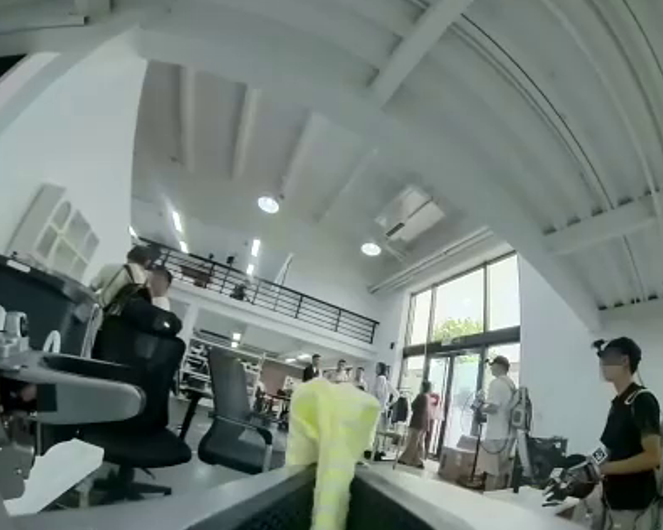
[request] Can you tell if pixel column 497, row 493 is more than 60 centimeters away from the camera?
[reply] yes
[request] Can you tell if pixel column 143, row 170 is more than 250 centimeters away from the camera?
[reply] yes
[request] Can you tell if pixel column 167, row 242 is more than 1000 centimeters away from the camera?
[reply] no
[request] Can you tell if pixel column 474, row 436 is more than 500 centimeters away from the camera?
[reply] no
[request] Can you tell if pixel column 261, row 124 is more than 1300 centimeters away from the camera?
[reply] no
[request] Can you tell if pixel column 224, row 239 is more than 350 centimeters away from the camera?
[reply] yes
